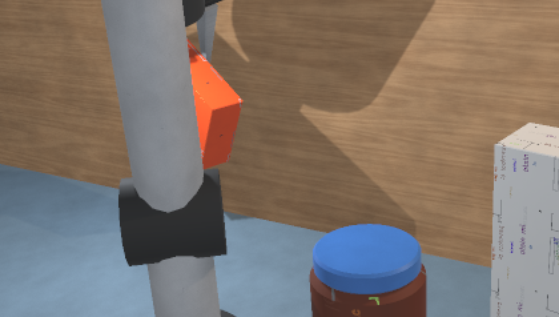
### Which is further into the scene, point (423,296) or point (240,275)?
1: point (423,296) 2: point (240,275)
2

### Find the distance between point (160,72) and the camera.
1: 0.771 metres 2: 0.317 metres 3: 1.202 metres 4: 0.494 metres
4

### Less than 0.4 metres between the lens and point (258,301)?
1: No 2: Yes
1

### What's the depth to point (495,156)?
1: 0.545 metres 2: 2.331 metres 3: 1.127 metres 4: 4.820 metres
1

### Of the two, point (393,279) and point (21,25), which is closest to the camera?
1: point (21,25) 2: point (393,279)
2

